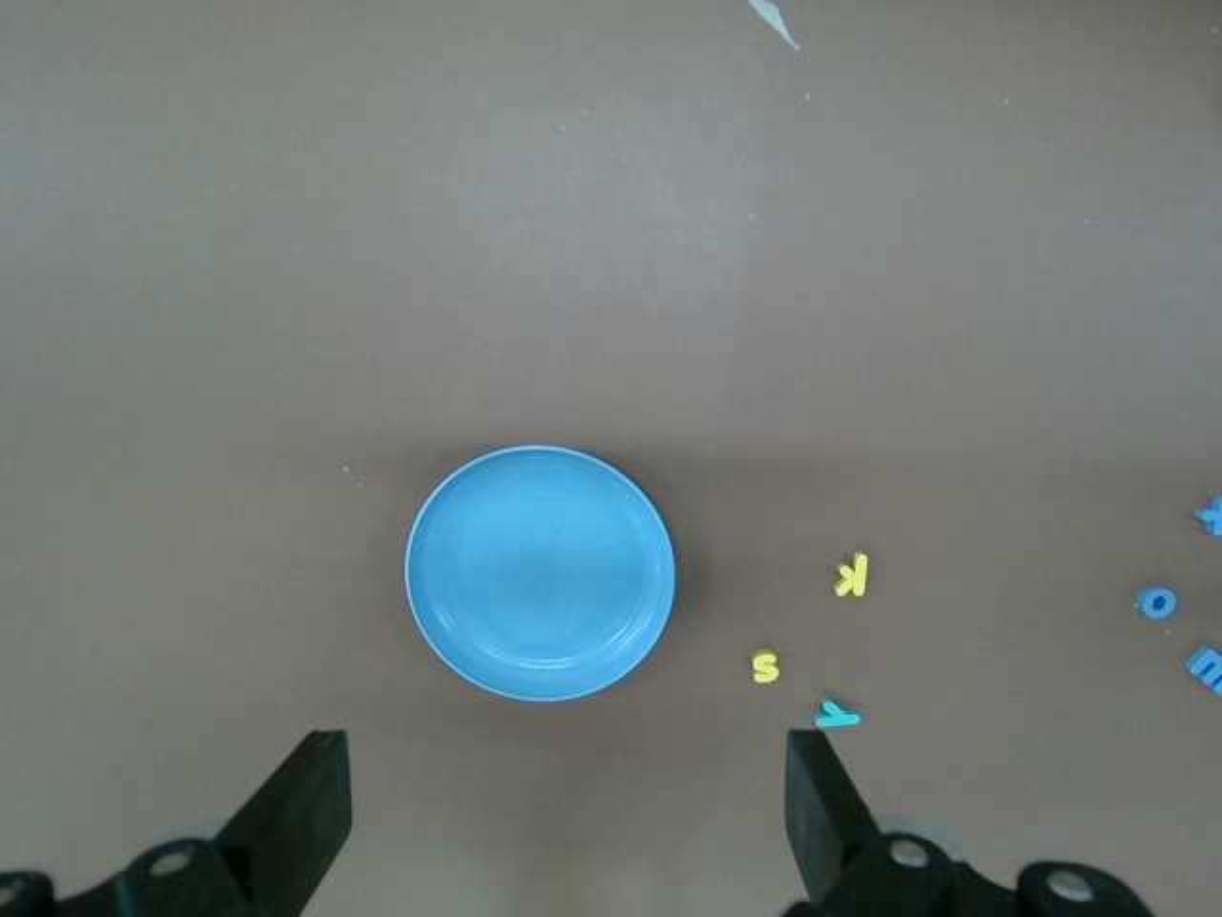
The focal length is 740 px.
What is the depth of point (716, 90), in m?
0.496
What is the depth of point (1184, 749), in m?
0.598
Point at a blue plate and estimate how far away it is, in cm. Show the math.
Position in the image: (541, 558)
Endpoints: (446, 479), (632, 666)
Size in pixels = √((632 − 446)² + (666 − 479)²) = 264 px
Real size ≈ 19.8 cm
Depth = focal length × real size ÷ size in pixels = 740 × 19.8 ÷ 264 = 55.5 cm
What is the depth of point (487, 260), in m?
0.520
